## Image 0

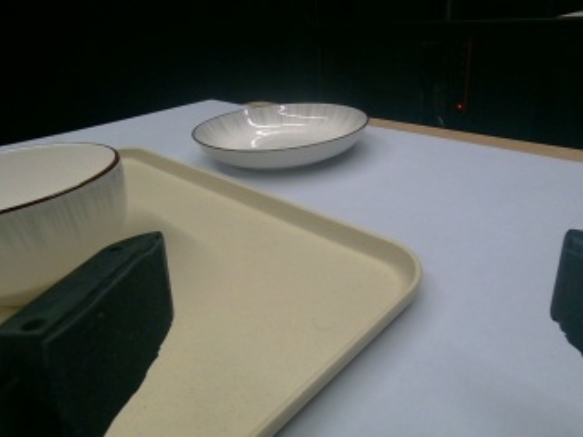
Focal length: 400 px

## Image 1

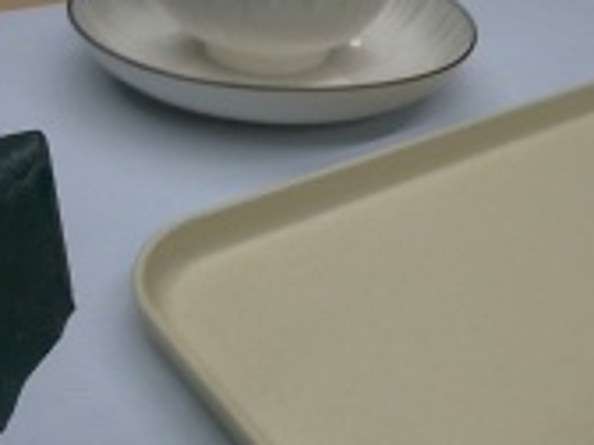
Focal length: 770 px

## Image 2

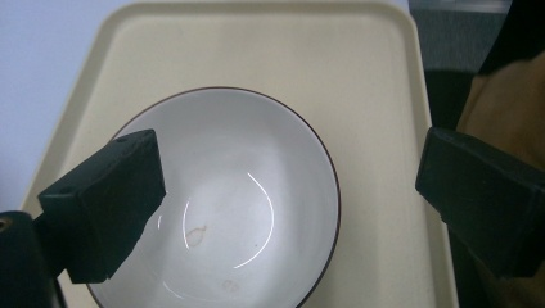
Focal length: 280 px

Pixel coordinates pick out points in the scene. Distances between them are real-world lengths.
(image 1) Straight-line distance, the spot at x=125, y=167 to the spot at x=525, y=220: 14.4 cm.
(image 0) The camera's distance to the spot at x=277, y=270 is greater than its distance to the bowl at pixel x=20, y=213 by 3.7 cm.
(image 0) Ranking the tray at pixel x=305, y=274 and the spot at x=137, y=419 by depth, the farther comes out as the tray at pixel x=305, y=274.
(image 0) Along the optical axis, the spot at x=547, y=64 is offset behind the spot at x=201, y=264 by 97.4 cm.
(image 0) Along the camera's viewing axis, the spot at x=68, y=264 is 21.5 cm out.
